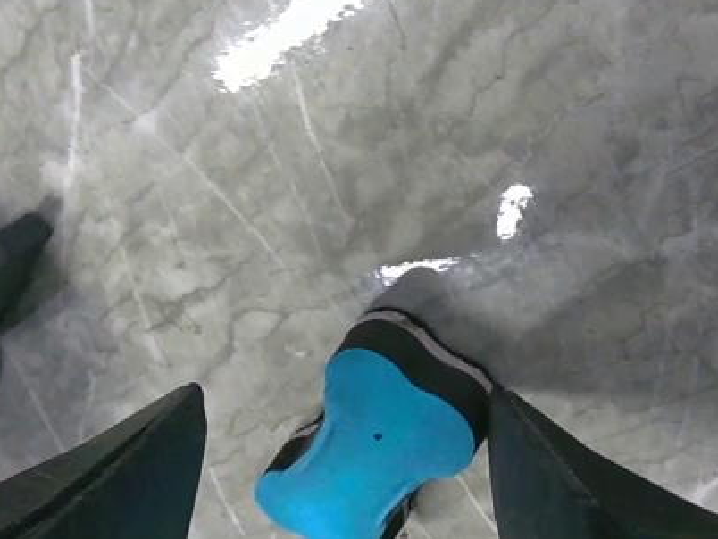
**Can you tell if point (113, 175) is more than 0.4 m away from the camera? (yes/no)**
no

**Can you tell if point (601, 186) is more than 0.1 m away from the camera? (yes/no)**
yes

**Can you tell if point (588, 504) is more than 0.1 m away from the camera? (yes/no)**
no

**Can you tell if point (333, 427) is more than 0.12 m away from the camera? (yes/no)**
yes

**Can you tell if point (468, 388) is more than 0.06 m away from the camera? (yes/no)**
yes

